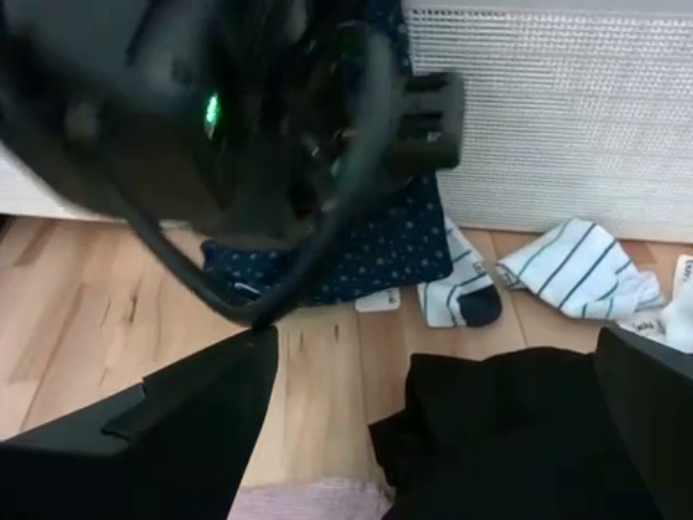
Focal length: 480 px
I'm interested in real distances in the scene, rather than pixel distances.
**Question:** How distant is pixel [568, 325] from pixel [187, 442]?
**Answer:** Around 331 mm.

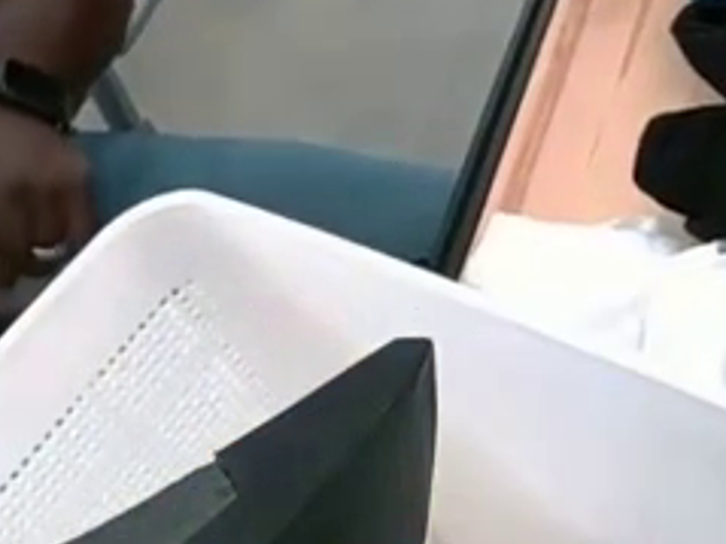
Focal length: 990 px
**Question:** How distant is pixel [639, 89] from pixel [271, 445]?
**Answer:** Around 489 mm.

